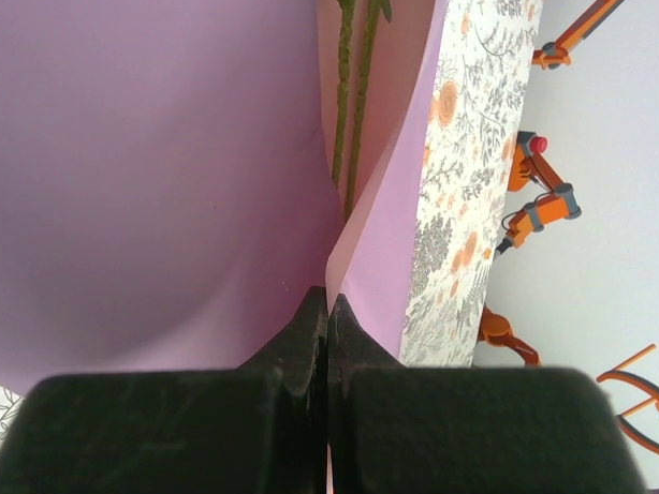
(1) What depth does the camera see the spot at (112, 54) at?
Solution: approx. 15.2 centimetres
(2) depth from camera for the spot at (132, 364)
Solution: approx. 18.3 centimetres
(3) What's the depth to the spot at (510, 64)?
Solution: approx. 48.3 centimetres
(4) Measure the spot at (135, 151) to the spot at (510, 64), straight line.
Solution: approx. 46.0 centimetres
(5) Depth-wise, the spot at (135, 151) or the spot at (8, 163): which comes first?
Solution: the spot at (8, 163)
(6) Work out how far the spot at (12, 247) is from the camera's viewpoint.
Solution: approx. 14.1 centimetres
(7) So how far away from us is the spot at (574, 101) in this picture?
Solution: approx. 59.4 centimetres
